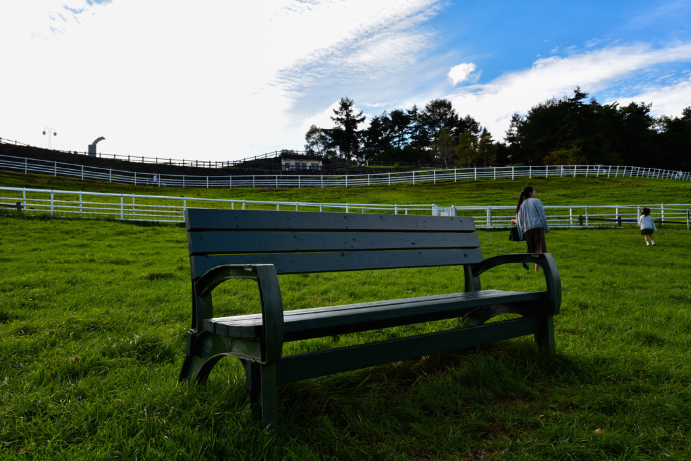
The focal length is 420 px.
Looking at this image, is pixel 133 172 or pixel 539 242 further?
pixel 133 172

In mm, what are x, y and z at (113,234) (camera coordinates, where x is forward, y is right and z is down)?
(10820, -6037, 114)

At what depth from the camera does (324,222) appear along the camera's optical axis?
2650 millimetres

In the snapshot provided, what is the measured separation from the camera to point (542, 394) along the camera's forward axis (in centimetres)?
245

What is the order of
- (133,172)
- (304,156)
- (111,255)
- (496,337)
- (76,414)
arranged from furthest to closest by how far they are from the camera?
1. (304,156)
2. (133,172)
3. (111,255)
4. (496,337)
5. (76,414)

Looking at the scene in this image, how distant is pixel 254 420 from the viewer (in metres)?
1.84

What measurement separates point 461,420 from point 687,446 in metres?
0.98

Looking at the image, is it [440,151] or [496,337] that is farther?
[440,151]

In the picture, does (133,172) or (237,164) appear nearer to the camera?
(133,172)

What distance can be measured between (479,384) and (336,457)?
1.13 meters

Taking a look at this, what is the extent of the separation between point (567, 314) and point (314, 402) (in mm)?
3196

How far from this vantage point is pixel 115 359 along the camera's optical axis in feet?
8.63

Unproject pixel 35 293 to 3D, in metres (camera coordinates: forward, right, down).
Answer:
(4.08, -3.03, 0.62)

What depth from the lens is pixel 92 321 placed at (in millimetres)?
3316

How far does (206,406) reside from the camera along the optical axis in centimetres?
194

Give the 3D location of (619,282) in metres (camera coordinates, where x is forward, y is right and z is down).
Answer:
(6.12, 4.03, 0.76)

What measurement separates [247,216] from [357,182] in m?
37.1

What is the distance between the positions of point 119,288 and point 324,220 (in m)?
3.13

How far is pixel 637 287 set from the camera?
579 cm

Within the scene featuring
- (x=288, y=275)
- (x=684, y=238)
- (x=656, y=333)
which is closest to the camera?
(x=656, y=333)

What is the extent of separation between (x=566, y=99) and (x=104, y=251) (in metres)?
72.6

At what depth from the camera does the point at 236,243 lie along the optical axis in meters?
2.27

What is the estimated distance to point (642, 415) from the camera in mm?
2145
